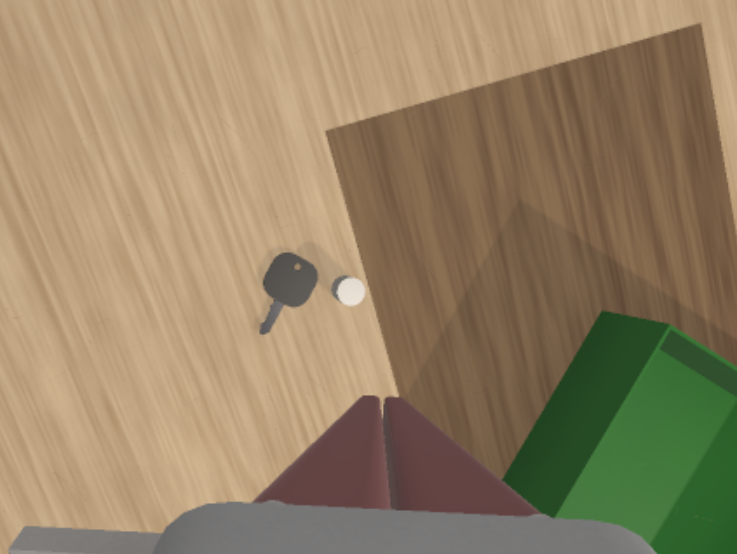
**Question:** Find the depth of the bin located at <694, 457>.
**Answer:** 44.3 centimeters

**Question:** Which of the cap located at <347, 290> and the spot at <671, 209> is at the front, depth-wise?
**Answer:** The cap located at <347, 290>

**Question:** What's the distance from my viewpoint to the spot at <107, 476>?
**Answer:** 35.8 centimeters

**Question:** Distance from the bin located at <694, 457> to the cap located at <347, 290>?
**Answer:** 26.2 centimeters

**Question:** Distance of the spot at <492, 147> from the lens?
**Answer:** 39.8 centimeters

**Question:** Estimate the camera's range to the key located at <288, 284>.
**Answer:** 37.2 centimeters

